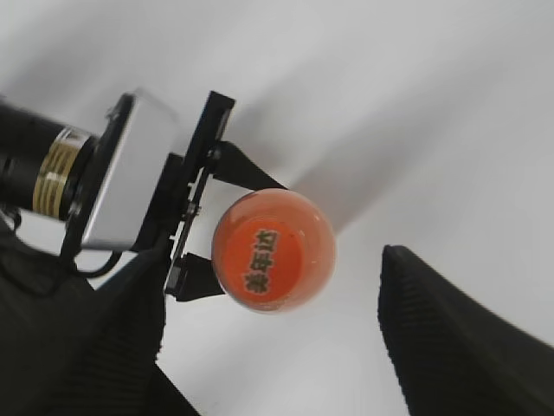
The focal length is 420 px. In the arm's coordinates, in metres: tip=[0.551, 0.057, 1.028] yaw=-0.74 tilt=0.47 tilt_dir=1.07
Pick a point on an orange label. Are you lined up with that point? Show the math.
Orange label: at (264, 256)
Going straight down, the gripper lands at: (283, 266)
Offset right in the image ≈ -0.006 m
Offset up in the image ≈ 0.004 m
Image right, in the arm's axes = (cos(yaw), sin(yaw)) = (cos(-0.74), sin(-0.74)) = (0.738, -0.674)
Image up, in the arm's axes = (-sin(yaw), cos(yaw)) = (0.674, 0.738)
Move = offset right × image right + offset up × image up = -0.006 × (0.738, -0.674) + 0.004 × (0.674, 0.738) = (-0.002, 0.007) m
Goal = tip + move = (0.551, 0.057) + (-0.002, 0.007) = (0.549, 0.064) m
Length of the move = √((-0.002)² + 0.007²) = 0.007 m
Lined up (within 0.02 m)? 0.007 < 0.02, so yes
